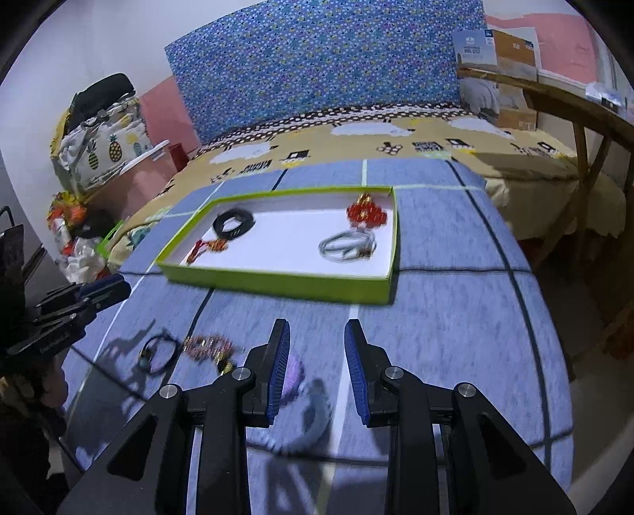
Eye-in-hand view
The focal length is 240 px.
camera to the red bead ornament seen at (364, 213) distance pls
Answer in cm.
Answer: 27.1
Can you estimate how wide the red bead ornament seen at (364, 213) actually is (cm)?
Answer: 3.7
